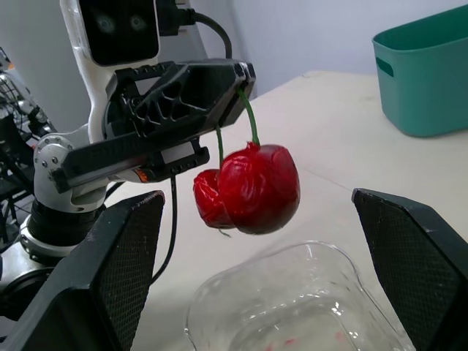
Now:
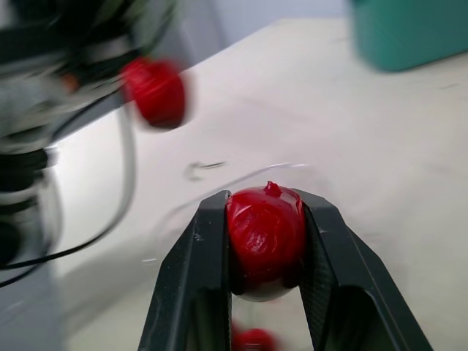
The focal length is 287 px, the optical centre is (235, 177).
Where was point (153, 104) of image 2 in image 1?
moved
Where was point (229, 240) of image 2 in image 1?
on the gripper
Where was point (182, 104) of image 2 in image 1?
moved
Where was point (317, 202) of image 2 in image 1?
on the gripper
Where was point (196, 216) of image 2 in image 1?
on the gripper
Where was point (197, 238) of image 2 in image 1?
on the gripper
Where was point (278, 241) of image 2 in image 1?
on the gripper
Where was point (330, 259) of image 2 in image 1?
on the gripper
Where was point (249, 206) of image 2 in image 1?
on the gripper
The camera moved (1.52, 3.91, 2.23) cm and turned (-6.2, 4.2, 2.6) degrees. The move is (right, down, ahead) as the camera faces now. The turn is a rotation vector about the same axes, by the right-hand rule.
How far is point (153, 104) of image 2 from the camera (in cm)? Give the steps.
Same point in image 1: it moved, so can't triangulate
Depth ~ 10.4 cm
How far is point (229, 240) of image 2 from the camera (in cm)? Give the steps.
Same point in image 1: it moves with the camera, so can't triangulate
Depth ~ 7.0 cm
